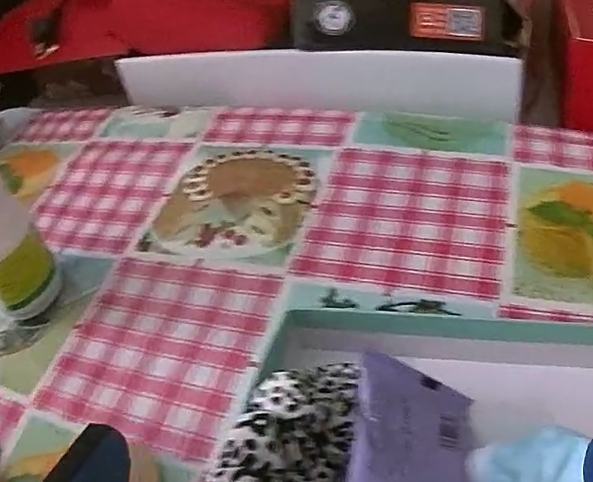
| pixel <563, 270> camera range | 291 mm |
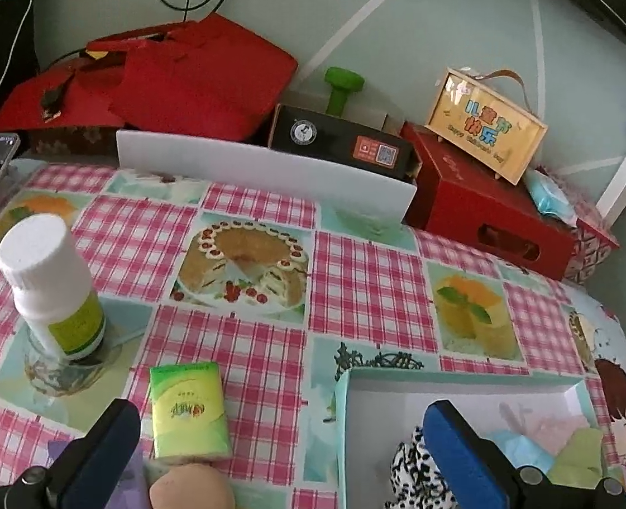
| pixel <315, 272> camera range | 323 mm |
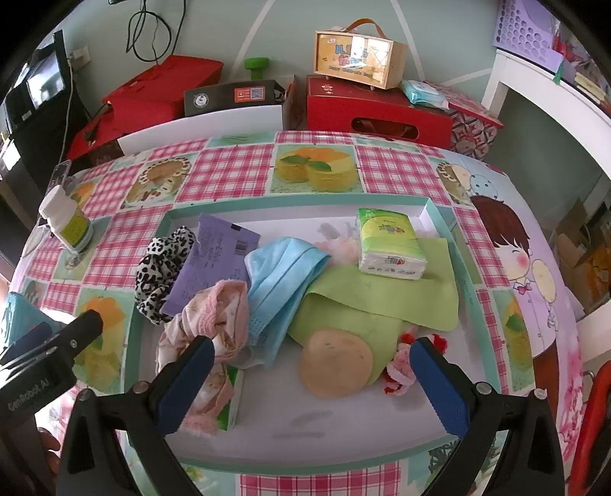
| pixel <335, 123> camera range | 406 mm |
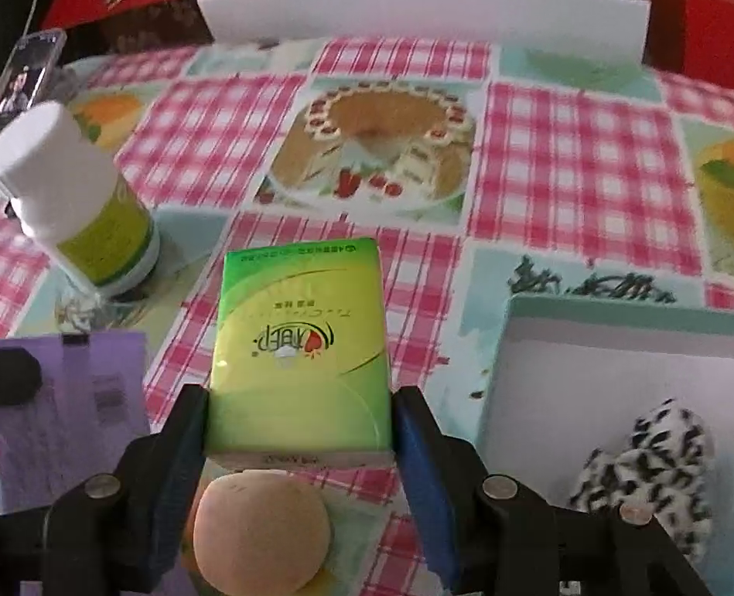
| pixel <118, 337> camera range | 147 mm |
